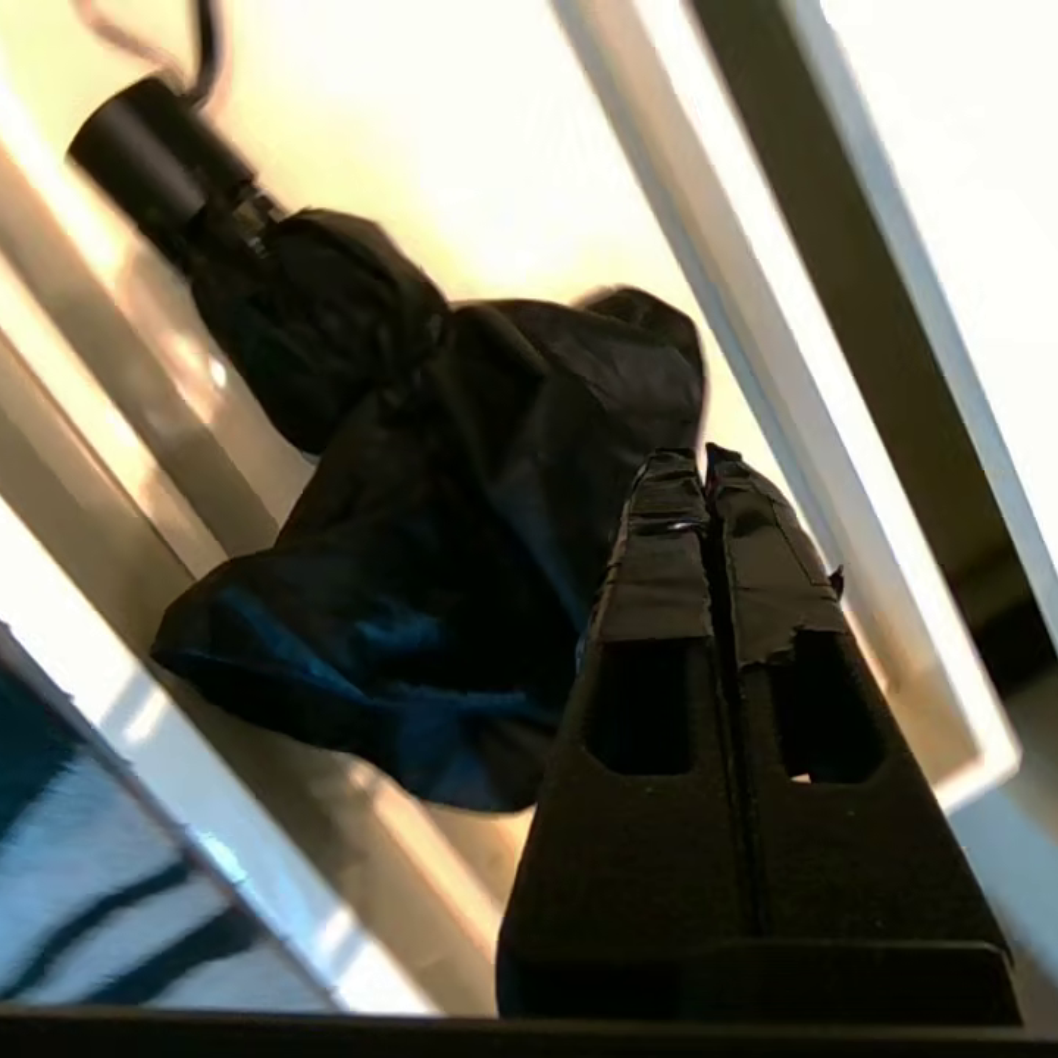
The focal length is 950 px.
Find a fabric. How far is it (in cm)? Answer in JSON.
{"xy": [376, 637], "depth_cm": 21.9}
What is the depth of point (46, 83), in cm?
27.5
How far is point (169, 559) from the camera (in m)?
0.274
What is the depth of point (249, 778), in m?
0.238
